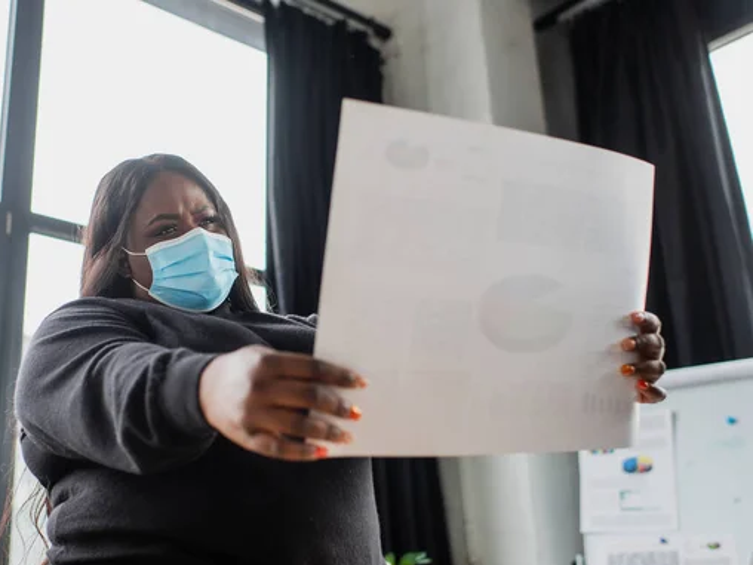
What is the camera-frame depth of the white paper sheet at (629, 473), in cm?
200.4
